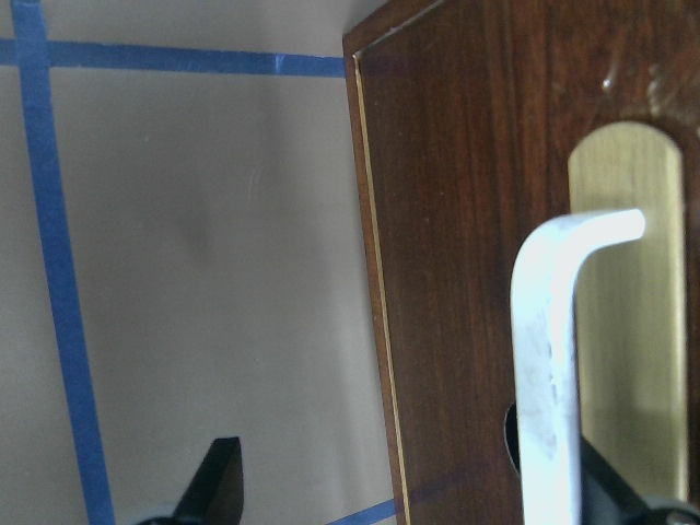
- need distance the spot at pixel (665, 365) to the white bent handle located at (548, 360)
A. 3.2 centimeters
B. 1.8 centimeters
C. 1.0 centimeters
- A.
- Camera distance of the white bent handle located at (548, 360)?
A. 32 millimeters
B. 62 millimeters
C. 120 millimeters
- C.
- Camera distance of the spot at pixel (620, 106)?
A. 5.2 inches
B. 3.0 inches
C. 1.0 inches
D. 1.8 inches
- A.
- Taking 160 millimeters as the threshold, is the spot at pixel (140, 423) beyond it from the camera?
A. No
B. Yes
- B.
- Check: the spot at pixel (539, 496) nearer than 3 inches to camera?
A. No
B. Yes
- A.
